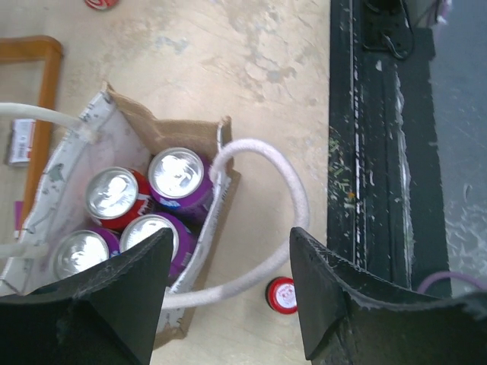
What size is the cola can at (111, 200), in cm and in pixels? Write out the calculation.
Real span ≈ 6.1 cm
Opposite edges: (90, 214), (145, 179)
Span in the image = √((145 - 90)² + (214 - 179)²) = 65 px
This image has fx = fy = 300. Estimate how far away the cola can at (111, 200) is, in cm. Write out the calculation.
Distance from the camera = focal length · real span / span in the image = 300 · 6.1 / 65 = 28.2 cm
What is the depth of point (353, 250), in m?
0.388
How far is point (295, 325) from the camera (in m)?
0.350
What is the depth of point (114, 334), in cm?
8.1
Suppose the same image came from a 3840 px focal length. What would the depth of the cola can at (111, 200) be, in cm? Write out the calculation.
Distance from the camera = focal length · real span / span in the image = 3840 · 6.1 / 65 = 360.4 cm
